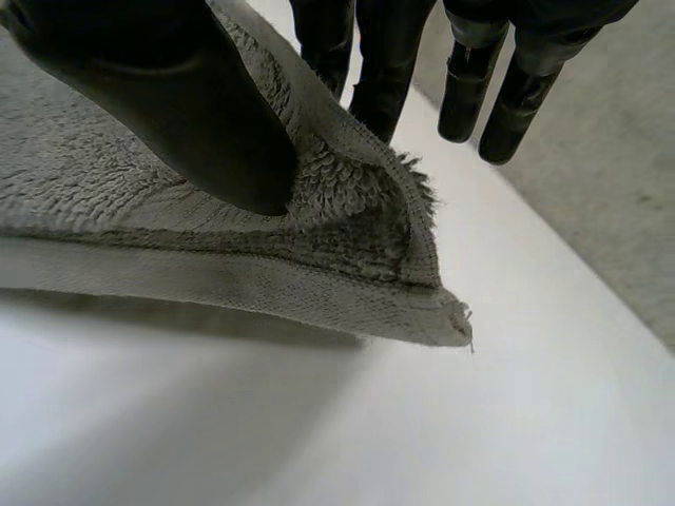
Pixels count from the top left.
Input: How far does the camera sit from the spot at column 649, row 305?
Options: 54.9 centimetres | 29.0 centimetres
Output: 54.9 centimetres
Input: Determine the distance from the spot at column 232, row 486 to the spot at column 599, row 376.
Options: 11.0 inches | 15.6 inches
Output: 15.6 inches
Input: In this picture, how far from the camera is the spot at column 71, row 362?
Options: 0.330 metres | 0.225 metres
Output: 0.225 metres
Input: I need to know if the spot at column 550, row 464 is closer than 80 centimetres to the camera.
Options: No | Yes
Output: Yes
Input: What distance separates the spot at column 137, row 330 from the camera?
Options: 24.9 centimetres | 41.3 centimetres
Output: 24.9 centimetres
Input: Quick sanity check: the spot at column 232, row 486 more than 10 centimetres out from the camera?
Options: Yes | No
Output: Yes
